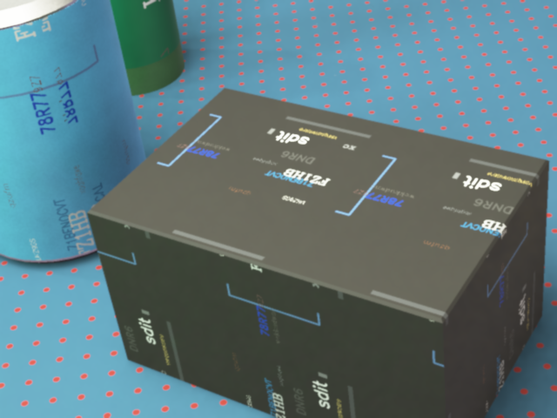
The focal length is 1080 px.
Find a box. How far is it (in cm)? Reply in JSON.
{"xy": [326, 262], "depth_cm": 30.9}
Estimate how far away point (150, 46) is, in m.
0.516
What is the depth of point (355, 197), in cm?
33.2
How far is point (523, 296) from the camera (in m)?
0.349
